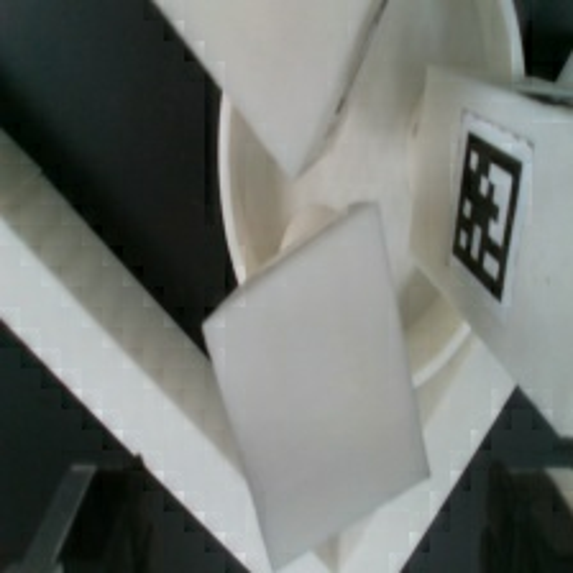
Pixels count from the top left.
The photo places the spot at pixel 37,505 at a depth of 199 mm.
The photo places the spot at pixel 203,236 at a depth of 169 mm.
The photo places the spot at pixel 188,141 at a depth of 161 mm.
The photo places the spot at pixel 175,390 at a depth of 156 mm.
The photo places the spot at pixel 551,298 at a depth of 84 mm.
The photo places the spot at pixel 200,374 at a depth of 173 mm.
